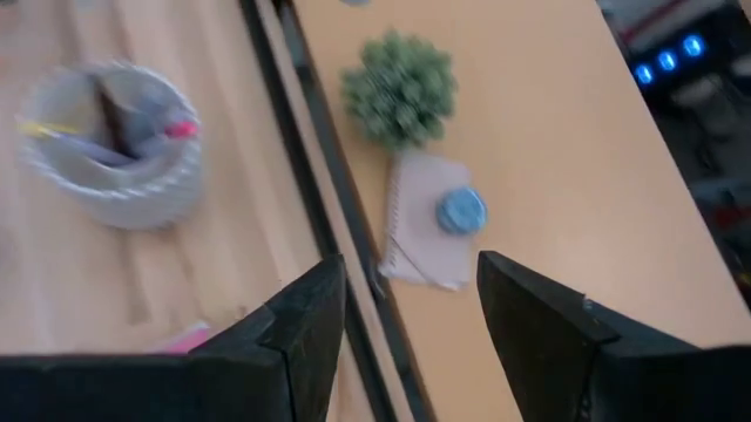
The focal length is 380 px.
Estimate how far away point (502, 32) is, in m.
0.692
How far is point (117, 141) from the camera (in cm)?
33.0
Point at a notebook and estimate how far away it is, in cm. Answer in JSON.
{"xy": [428, 256], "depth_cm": 50.5}
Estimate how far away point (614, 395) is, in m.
0.053
